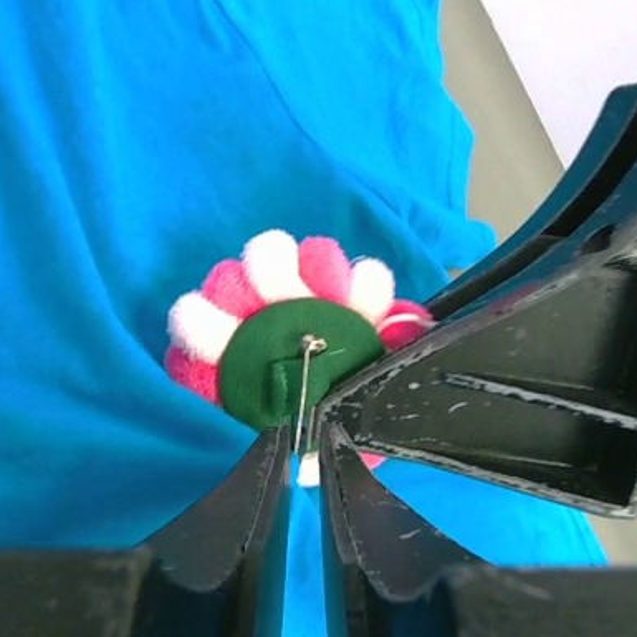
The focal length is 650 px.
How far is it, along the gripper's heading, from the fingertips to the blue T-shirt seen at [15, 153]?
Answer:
In the gripper's forward direction, the gap from the tips to the blue T-shirt measures 48 millimeters.
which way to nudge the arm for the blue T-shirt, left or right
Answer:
For alignment with the blue T-shirt, the direction of travel is left.
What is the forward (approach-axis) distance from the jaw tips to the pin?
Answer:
The axial distance from the jaws to the pin is 20 millimeters.
